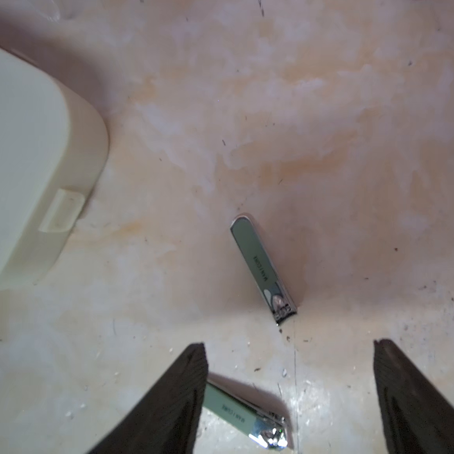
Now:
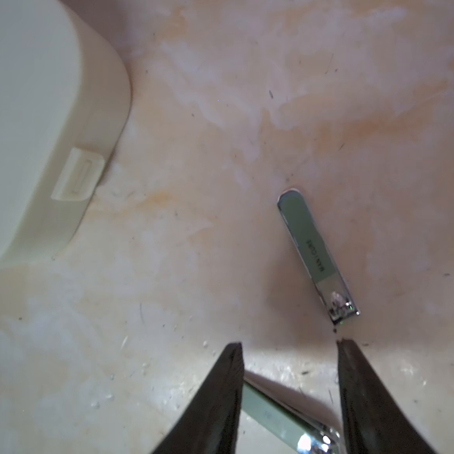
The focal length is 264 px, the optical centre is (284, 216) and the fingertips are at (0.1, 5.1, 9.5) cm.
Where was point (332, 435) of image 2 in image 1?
[283, 422]
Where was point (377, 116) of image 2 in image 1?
[306, 158]
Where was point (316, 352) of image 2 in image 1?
[266, 351]
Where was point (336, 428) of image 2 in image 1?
[288, 417]
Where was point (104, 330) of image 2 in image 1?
[80, 345]
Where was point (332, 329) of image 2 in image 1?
[278, 330]
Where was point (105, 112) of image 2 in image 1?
[87, 159]
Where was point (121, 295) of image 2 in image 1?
[96, 312]
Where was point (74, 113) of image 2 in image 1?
[62, 162]
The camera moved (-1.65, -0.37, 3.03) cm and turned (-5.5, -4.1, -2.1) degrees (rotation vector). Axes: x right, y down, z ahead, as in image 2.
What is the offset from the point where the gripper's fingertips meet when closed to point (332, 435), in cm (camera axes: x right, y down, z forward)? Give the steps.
Same point in image 1: (283, 422)
Lens distortion: small
With the camera's turn undone = (283, 422) rotated by (5.5, 4.1, 2.1) degrees = (295, 384)
Disparity in y = 384 - 435 = -51 px
Pixels from centre = 384 - 216 = 168 px
Depth = (focal length × move down - pixels from centre × move ahead) / disparity = (264 × (-0.37) - 168 × 3.03) / (-51) = (-97.68 - 509.04) / (-51) = -606.72 / (-51) = 11.9 cm
Right of the camera ≈ 2.1 cm
Down from the camera ≈ 9.2 cm
From the fingertips = (right, down, depth) - fingertips = (2.1, 9.2, 11.9) - (0.1, 5.1, 9.5) = (2.0, 4.1, 2.4) cm
Between the fingers? no
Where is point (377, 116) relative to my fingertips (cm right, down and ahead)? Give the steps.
Same point in image 1: (306, 158)
Lens distortion: small
With the camera's turn undone = (306, 158) rotated by (5.5, 4.1, 2.1) degrees = (329, 131)
Disparity in x = 329 - 377 = -48 px
Pixels from centre = 329 - 284 = 45 px
Depth = (focal length × move right - pixels from centre × move ahead) / disparity = (264 × (-1.65) - 45 × 3.03) / (-48) = (-435.6 - 136.35) / (-48) = -571.95 / (-48) = 11.9 cm
Right of the camera ≈ 4.2 cm
Down from the camera ≈ -4.2 cm
From the fingertips = (right, down, depth) - fingertips = (4.2, -4.2, 11.9) - (0.1, 5.1, 9.5) = (4.1, -9.3, 2.4) cm
Between the fingers? no
